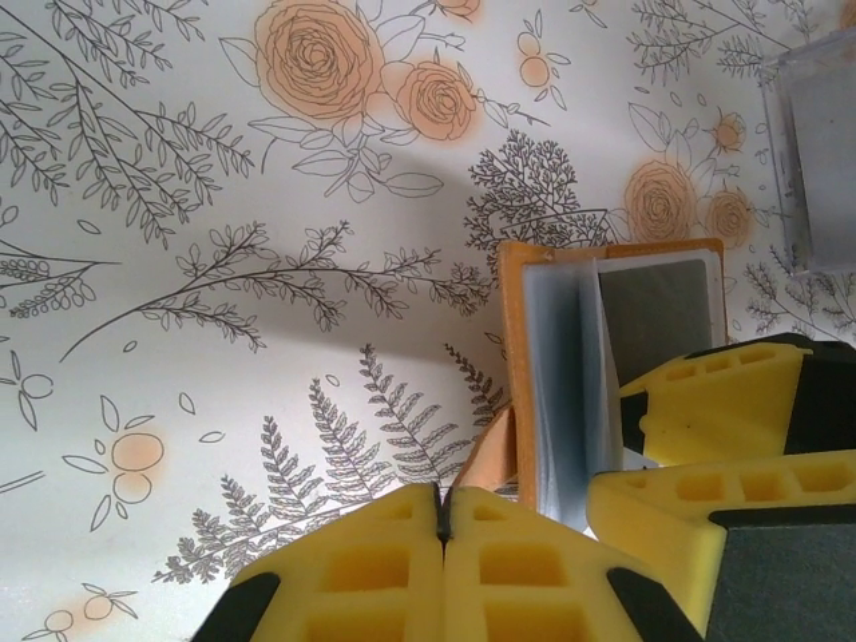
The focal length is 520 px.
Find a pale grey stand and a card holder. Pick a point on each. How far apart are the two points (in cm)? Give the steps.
Pale grey stand: pixel (816, 147), depth ≈ 23.5 cm
Card holder: pixel (515, 335), depth ≈ 13.5 cm
Difference in the image plane ≈ 17.5 cm
Depth difference = 23.5 − 13.5 = 10.0 cm
Straight-line distance = √(difference in the image plane² + depth difference²) = √(17.5² + 10.0²) = 20.2 cm
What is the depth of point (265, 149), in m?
0.157
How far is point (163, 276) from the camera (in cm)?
14.7
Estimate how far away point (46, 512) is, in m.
0.138
